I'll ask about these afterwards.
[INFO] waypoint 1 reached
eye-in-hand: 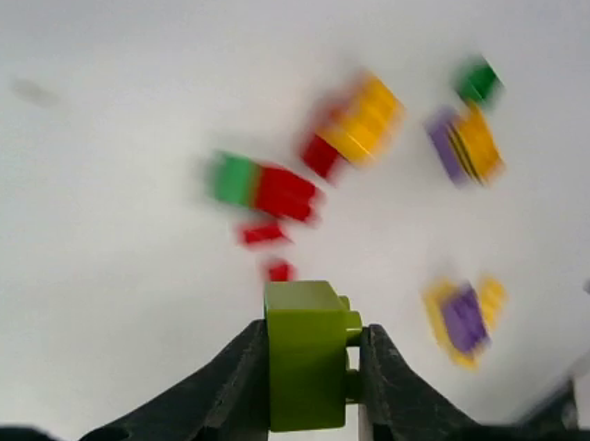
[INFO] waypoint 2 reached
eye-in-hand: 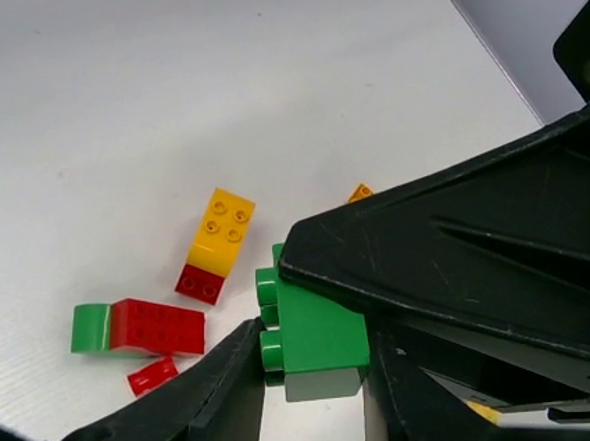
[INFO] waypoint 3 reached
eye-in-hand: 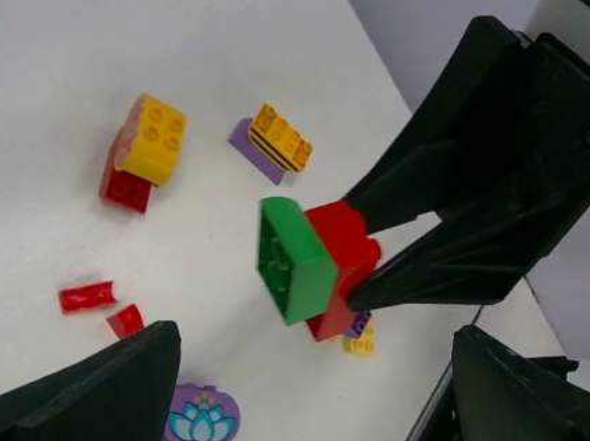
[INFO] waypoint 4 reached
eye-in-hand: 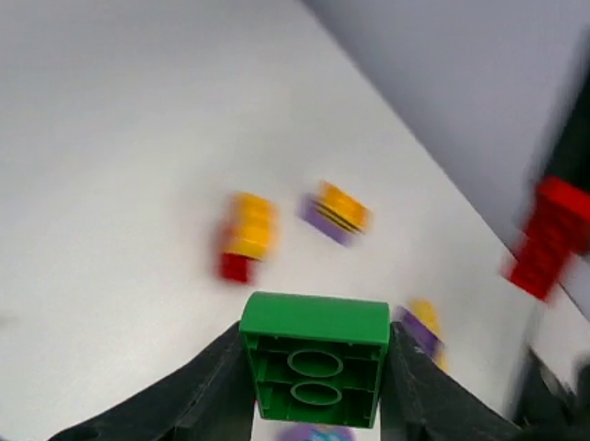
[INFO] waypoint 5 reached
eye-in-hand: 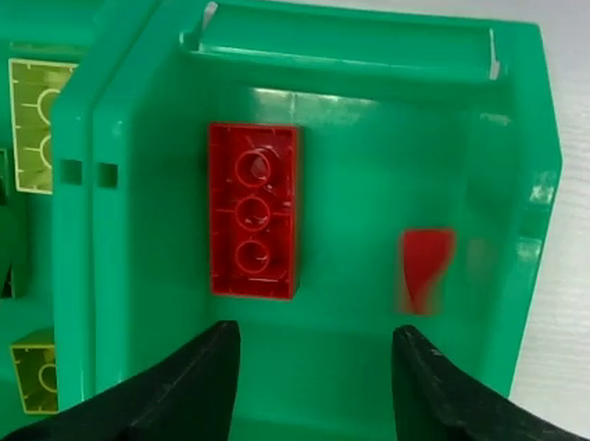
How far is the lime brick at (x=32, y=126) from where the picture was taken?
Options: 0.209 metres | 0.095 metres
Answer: 0.209 metres
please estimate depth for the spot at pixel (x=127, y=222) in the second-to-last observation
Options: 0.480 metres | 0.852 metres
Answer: 0.480 metres
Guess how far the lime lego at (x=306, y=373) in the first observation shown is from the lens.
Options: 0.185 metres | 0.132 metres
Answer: 0.132 metres
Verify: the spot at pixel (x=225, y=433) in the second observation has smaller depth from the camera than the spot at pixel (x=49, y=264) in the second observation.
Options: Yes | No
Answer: Yes
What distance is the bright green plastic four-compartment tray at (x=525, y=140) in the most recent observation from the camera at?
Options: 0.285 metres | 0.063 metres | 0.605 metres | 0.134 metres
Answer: 0.134 metres
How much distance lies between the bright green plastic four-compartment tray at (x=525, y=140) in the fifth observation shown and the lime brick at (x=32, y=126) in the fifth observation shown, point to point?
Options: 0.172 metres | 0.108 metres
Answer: 0.172 metres
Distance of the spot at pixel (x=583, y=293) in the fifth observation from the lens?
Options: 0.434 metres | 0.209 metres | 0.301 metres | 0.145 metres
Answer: 0.209 metres
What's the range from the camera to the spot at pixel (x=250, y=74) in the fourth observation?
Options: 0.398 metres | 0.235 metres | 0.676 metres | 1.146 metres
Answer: 0.676 metres
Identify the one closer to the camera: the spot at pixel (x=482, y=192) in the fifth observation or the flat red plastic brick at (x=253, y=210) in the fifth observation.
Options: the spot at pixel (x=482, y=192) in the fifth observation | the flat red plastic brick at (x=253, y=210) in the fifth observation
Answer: the spot at pixel (x=482, y=192) in the fifth observation
